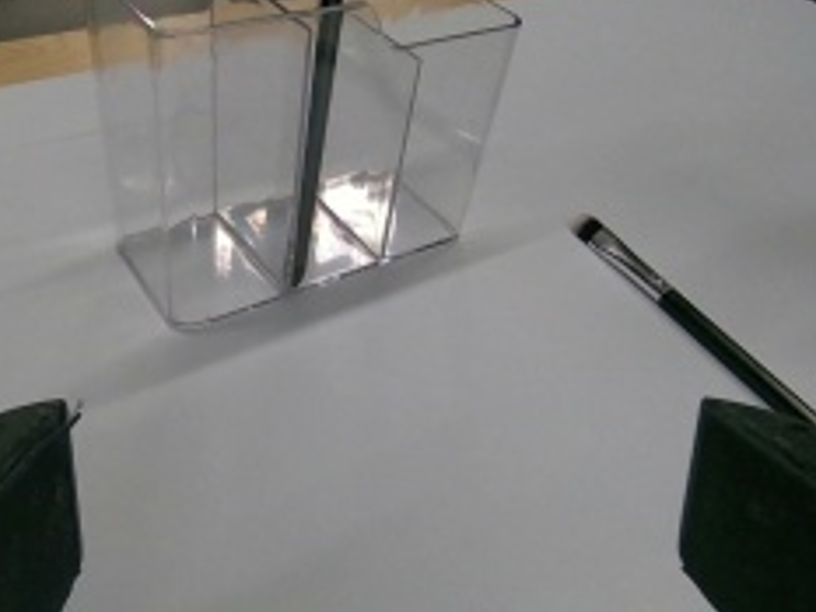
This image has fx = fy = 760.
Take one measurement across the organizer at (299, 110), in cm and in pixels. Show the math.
True span ≈ 13.2 cm
Edges: (106, 152), (481, 152)
Apparent span = 481 - 106 = 375 px
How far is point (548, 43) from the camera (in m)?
0.447
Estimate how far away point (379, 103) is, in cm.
23.4
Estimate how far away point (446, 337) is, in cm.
26.8
